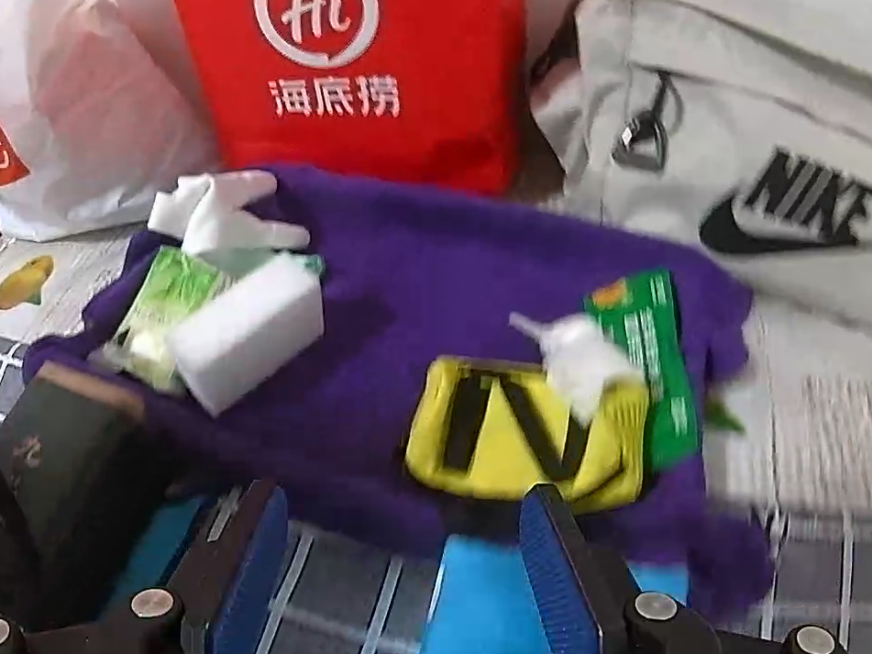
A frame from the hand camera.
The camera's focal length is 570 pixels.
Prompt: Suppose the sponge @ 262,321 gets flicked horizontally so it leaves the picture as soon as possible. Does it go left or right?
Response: Left.

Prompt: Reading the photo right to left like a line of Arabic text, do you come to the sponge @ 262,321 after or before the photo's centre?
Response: After.

